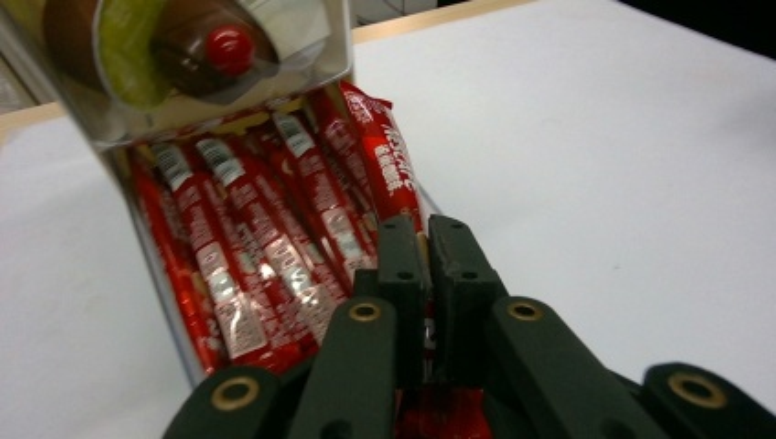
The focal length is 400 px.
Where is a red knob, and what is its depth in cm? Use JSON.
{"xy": [229, 48], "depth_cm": 14.4}
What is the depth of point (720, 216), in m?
0.27
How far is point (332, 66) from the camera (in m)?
0.20
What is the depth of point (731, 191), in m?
0.28
